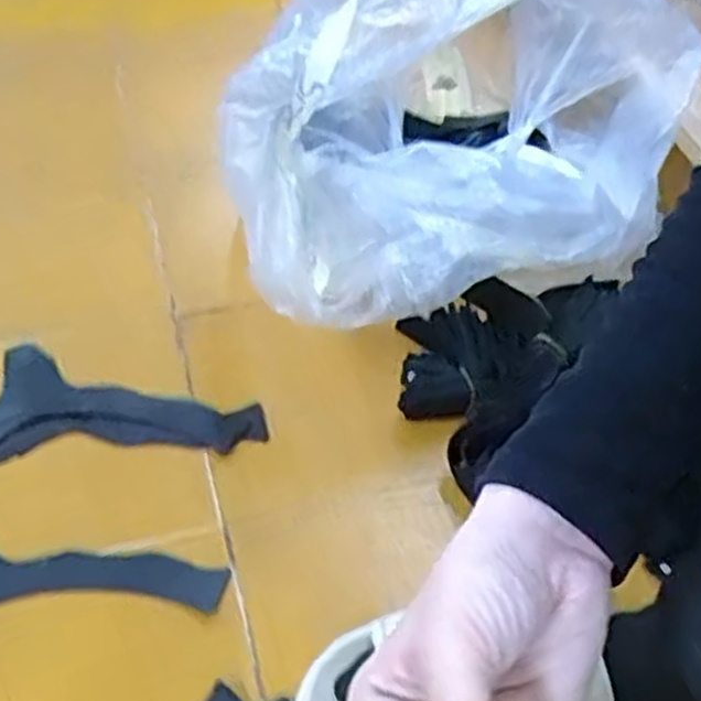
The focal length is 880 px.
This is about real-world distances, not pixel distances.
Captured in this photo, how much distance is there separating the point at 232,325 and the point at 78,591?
24.9cm

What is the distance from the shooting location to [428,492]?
60.5cm

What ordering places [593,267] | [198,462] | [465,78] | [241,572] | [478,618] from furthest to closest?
[465,78] > [593,267] > [198,462] > [241,572] > [478,618]

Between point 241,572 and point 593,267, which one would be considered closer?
point 241,572

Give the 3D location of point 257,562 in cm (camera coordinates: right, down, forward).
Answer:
(-5.9, 13.6, 56.0)

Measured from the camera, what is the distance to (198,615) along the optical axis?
0.541 meters

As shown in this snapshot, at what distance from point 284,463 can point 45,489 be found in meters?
0.161

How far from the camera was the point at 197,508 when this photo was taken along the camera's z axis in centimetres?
58.6

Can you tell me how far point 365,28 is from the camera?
0.618 m

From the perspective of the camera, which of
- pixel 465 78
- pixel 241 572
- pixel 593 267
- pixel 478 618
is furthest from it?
pixel 465 78

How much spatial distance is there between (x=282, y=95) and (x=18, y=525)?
0.333 metres

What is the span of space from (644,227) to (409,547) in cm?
31.6

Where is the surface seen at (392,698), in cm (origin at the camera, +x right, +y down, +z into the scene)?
(1.4, 11.2, 28.0)

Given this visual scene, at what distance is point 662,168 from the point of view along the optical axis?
0.690 metres

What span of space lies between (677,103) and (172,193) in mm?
436

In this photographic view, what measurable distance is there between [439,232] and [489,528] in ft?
1.055

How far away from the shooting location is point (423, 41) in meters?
0.620

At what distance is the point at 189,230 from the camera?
0.785 meters

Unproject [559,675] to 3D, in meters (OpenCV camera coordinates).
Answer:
(0.070, 0.108, 0.288)

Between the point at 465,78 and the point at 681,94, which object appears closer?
the point at 681,94

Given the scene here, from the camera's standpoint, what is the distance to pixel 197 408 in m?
0.638

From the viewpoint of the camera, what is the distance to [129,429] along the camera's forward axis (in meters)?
0.631

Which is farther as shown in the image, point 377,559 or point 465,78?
point 465,78
